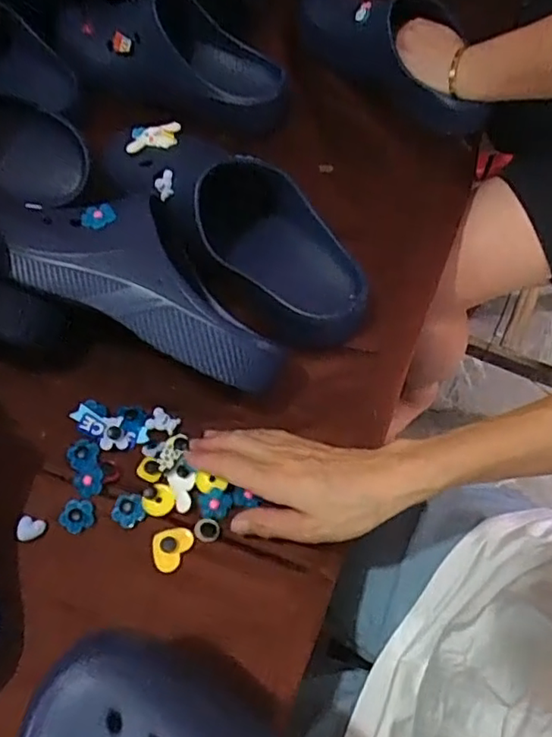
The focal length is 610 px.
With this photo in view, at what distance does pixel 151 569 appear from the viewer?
0.442m

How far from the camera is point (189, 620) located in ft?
1.406

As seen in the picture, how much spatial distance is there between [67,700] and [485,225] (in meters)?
0.587

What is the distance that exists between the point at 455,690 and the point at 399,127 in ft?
1.864

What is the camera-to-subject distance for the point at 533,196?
715mm

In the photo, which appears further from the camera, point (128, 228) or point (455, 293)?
point (455, 293)

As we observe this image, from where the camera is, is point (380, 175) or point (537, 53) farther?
point (380, 175)

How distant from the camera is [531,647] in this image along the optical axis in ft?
1.322

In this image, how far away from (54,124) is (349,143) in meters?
0.307

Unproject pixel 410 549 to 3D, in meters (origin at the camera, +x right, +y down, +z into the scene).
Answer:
(0.123, 0.165, 0.547)

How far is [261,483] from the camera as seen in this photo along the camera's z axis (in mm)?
410

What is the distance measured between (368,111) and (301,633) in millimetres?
564

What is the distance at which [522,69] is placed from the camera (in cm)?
60.4

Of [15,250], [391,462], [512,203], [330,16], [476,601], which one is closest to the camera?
[391,462]

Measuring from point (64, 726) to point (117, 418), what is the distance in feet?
0.788

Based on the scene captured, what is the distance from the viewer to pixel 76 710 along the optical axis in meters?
0.294

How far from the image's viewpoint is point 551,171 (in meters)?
0.699

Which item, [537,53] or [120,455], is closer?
[120,455]

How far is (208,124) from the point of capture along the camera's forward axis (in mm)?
653

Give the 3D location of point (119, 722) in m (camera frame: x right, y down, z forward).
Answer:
(-0.076, 0.172, 0.292)

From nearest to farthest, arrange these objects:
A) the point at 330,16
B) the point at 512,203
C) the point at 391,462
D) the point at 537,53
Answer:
1. the point at 391,462
2. the point at 537,53
3. the point at 512,203
4. the point at 330,16

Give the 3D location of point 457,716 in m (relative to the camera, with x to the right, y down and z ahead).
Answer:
(0.122, 0.233, 0.399)

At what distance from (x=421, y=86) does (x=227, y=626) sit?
0.582 m
